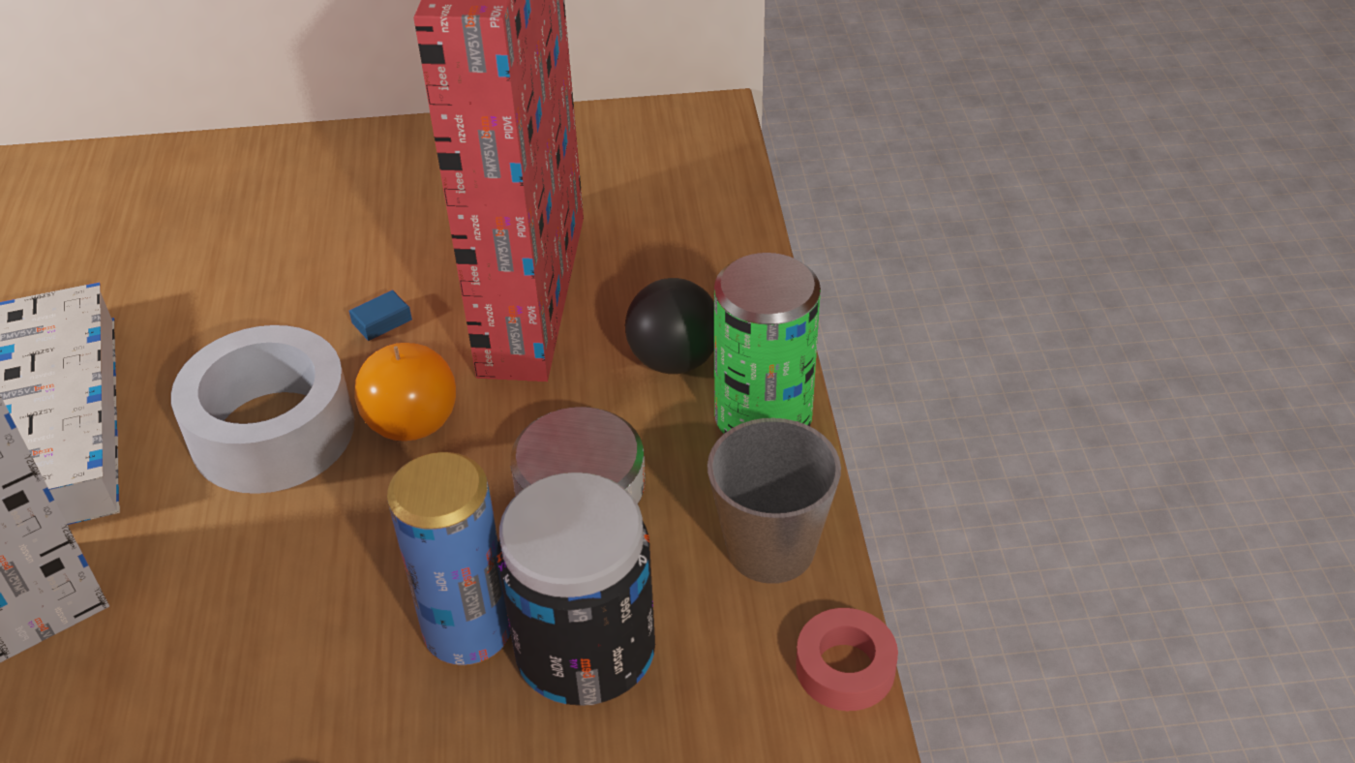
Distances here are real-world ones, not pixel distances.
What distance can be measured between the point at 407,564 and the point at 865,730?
27.0 cm

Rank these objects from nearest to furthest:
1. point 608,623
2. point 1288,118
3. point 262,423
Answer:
1. point 608,623
2. point 262,423
3. point 1288,118

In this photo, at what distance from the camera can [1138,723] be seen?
1524mm

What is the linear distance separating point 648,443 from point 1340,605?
3.512 feet

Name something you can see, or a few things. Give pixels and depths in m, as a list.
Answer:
- can (765, 340): 0.857 m

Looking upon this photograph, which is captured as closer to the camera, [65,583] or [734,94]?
[65,583]

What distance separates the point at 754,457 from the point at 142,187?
1.991 feet

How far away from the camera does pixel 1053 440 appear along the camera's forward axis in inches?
71.71

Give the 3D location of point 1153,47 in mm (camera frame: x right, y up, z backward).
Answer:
(842, 590, -2478)

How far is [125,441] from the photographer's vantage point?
95.2 centimetres

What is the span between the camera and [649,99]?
4.036 ft

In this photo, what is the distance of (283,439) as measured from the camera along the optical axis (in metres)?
0.89

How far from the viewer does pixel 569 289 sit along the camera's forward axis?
41.47 inches

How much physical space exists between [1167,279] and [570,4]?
1199 millimetres

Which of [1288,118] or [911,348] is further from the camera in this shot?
[1288,118]

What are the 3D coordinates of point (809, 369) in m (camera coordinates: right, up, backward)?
(0.084, 0.008, -0.895)

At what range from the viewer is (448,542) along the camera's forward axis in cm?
73.5

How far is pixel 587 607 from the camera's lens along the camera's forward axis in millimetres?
728
